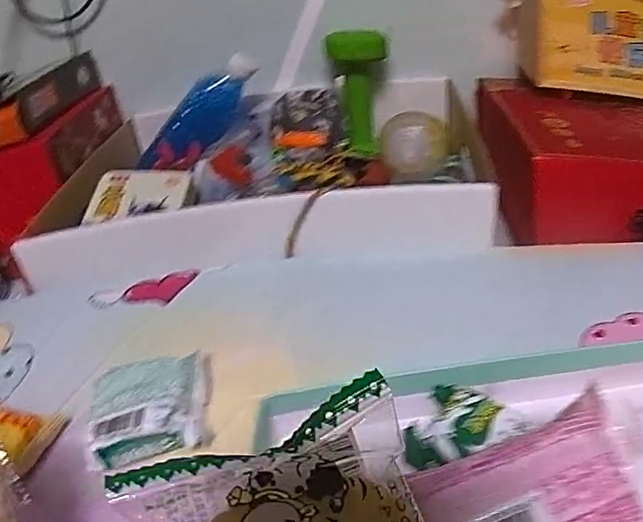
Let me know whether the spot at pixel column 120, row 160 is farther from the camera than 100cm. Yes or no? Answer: No
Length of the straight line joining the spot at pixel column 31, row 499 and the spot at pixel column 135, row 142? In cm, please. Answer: 55cm
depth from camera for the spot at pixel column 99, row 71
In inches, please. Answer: 27in
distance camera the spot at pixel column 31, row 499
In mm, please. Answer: 257mm
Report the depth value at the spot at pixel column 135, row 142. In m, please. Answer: 0.72m
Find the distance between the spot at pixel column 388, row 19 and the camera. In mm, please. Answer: 617mm
